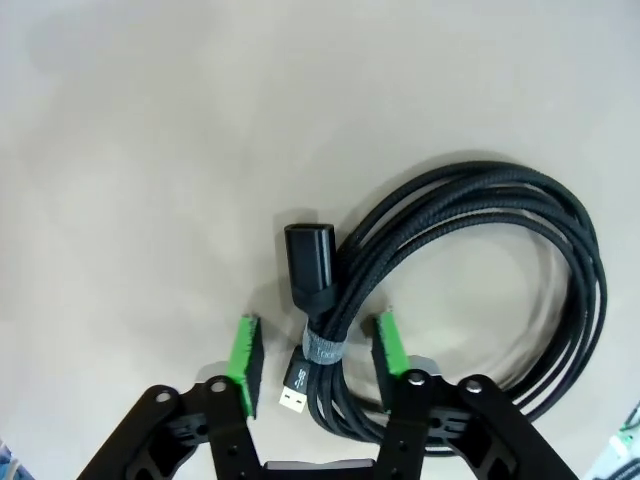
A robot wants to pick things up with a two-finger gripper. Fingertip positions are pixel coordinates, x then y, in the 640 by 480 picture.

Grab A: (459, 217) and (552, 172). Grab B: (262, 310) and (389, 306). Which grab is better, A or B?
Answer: B

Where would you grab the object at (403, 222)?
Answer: [[497, 249], [518, 134]]

